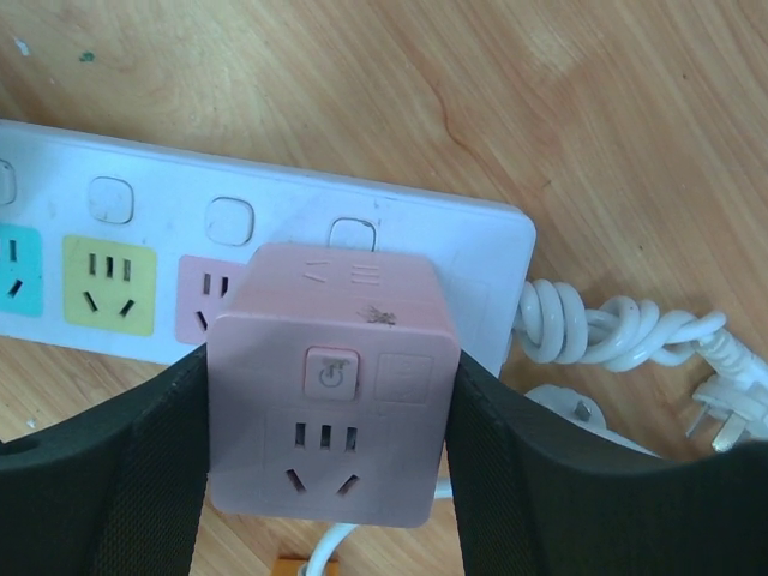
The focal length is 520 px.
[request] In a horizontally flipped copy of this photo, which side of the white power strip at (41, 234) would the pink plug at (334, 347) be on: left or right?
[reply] Left.
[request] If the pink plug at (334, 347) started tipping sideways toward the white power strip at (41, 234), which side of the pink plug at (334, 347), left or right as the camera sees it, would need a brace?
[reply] Left.
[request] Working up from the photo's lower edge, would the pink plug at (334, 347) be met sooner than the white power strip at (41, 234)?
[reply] Yes.
